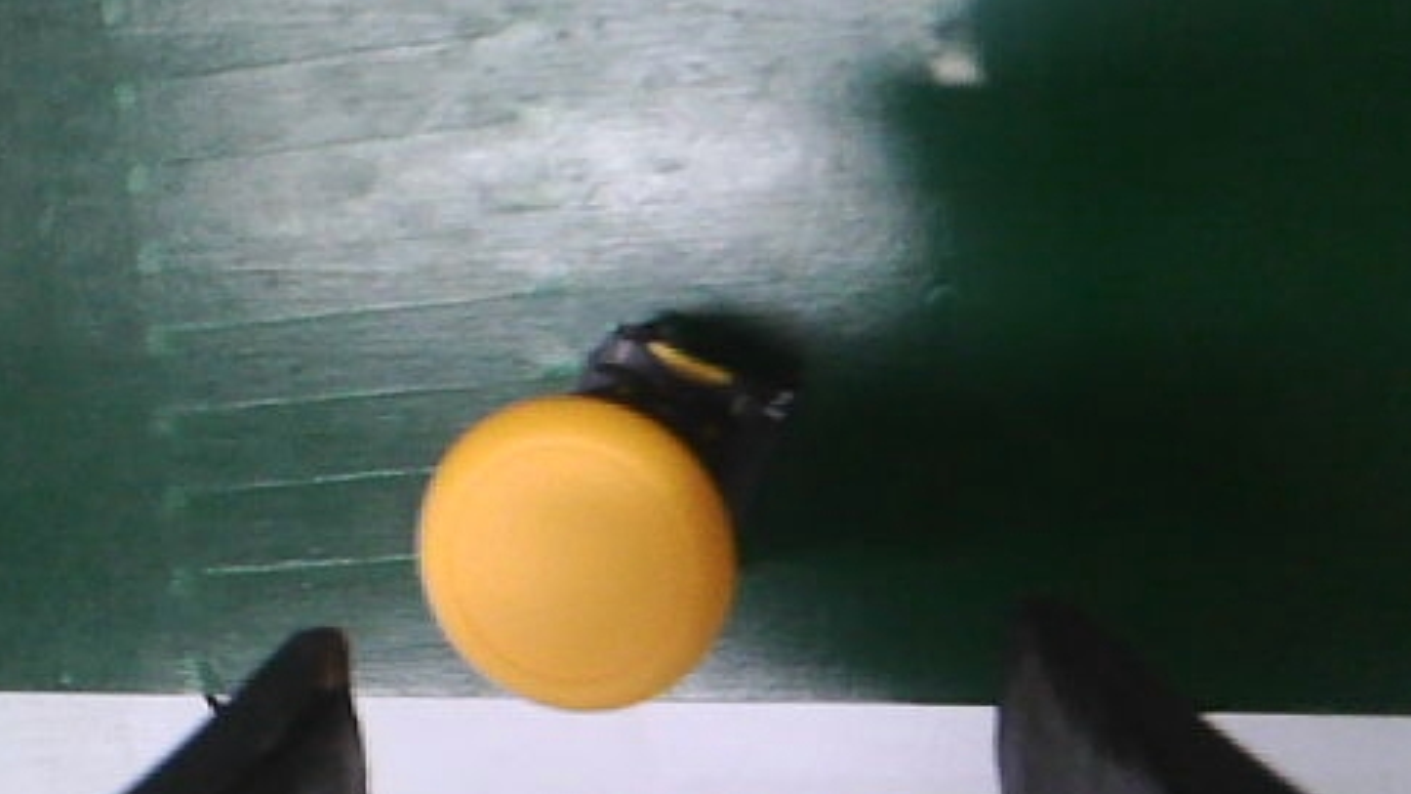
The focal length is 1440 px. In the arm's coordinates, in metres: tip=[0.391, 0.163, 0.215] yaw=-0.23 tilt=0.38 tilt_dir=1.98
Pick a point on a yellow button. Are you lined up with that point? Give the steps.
Yellow button: at (575, 552)
Spot straight below the gripper: (867, 487)
Gap right in the picture ≈ -0.029 m
Gap up in the picture ≈ 0.001 m
Picture right, in the arm's axes = (cos(yaw), sin(yaw)) = (cos(-0.23), sin(-0.23)) = (0.974, -0.228)
Picture up, in the arm's axes = (-sin(yaw), cos(yaw)) = (0.228, 0.974)
Move = gap right · picture right + gap up · picture up = -0.029 · (0.974, -0.228) + 0.001 · (0.228, 0.974) = (-0.028, 0.008) m
Goal = tip + move = (0.391, 0.163) + (-0.028, 0.008) = (0.363, 0.171) m
Length of the move = √((-0.028)² + 0.008²) = 0.029 m
Lined up (within 0.02 m)? 0.029 ≥ 0.02, so no
